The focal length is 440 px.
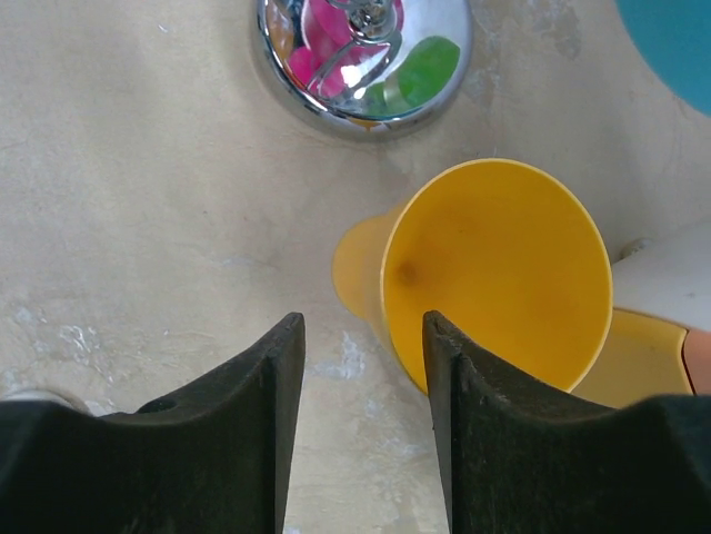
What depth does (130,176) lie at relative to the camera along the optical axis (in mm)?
270

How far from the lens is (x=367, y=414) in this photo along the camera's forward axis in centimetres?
30.4

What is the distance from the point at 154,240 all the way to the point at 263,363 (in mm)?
209

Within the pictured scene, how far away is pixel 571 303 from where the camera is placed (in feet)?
0.533

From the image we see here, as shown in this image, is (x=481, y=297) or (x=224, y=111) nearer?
(x=481, y=297)

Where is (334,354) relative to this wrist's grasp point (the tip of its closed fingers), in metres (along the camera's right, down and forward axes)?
(-0.018, 0.040, 0.149)

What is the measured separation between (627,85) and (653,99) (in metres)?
0.027

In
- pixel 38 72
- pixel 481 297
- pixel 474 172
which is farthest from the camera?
pixel 38 72

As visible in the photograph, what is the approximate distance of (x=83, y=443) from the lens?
0.130 ft

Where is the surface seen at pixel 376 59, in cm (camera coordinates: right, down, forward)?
(0.9, -13.8, 28.1)

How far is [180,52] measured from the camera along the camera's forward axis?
0.274m

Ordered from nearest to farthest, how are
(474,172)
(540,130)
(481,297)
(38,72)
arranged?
1. (474,172)
2. (481,297)
3. (38,72)
4. (540,130)

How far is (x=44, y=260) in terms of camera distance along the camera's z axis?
0.262m

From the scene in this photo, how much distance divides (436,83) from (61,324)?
283 mm

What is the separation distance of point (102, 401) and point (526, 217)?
0.268 metres

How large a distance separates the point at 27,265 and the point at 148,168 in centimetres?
9.2

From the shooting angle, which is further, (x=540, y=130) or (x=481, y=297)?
(x=540, y=130)

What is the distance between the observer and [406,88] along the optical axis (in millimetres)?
287

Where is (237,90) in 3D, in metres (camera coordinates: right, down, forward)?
(-0.081, -0.118, 0.281)

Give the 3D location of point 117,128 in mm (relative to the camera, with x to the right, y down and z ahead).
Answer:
(-152, -89, 268)

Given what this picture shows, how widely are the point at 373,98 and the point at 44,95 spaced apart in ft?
0.657

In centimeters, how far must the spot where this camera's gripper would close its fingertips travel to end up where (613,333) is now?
10.1

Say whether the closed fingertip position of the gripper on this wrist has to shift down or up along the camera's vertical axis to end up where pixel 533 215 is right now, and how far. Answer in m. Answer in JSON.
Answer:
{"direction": "up", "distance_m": 0.038}

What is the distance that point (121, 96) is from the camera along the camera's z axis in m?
0.268

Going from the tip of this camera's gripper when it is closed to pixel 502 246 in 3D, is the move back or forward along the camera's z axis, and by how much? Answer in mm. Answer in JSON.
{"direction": "forward", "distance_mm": 37}

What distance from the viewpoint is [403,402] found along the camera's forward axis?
309 millimetres

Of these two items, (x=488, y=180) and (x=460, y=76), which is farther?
(x=460, y=76)
